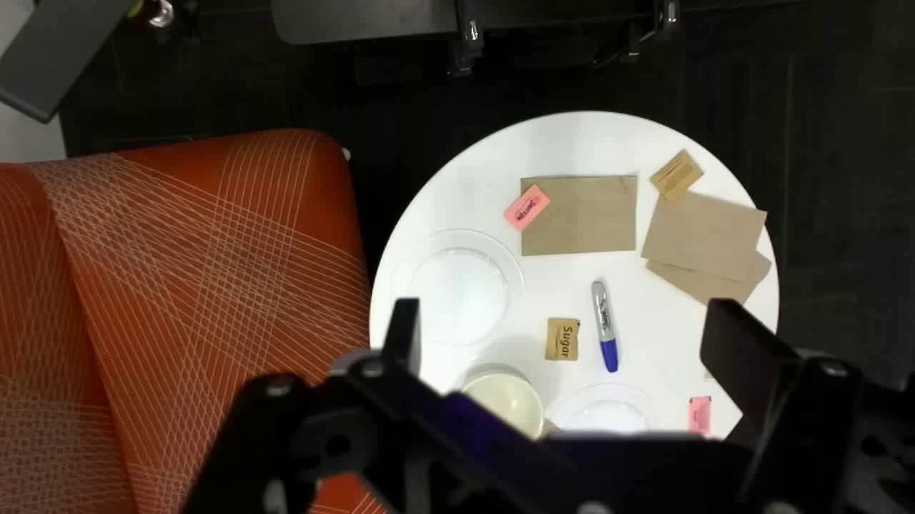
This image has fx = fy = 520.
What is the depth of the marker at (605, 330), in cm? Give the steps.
Physical size ~ 13.7 cm
Endpoints: (596, 280), (613, 372)
Size in the image = sqrt((613 - 596)**2 + (372 - 280)**2) = 94 px
Distance from the camera = focal length * physical size / size in the image = 520 * 13.7 / 94 = 75.8 cm
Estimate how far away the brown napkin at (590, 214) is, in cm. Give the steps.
Physical size ~ 13.5 cm
Endpoints: (538, 216), (635, 214)
Size in the image = sqrt((635 - 538)**2 + (216 - 214)**2) = 97 px
Distance from the camera = focal length * physical size / size in the image = 520 * 13.5 / 97 = 72.4 cm
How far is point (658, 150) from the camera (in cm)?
70.9
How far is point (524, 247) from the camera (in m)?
0.718
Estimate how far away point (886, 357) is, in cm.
159.0
